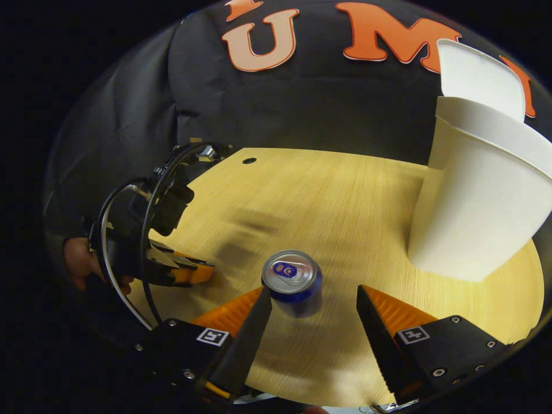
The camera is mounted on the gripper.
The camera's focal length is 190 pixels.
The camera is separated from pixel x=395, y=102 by 35 centimeters.
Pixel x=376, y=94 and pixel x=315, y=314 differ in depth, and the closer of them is pixel x=315, y=314.
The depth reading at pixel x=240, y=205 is 46 centimeters.
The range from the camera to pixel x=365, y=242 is 30 centimeters.
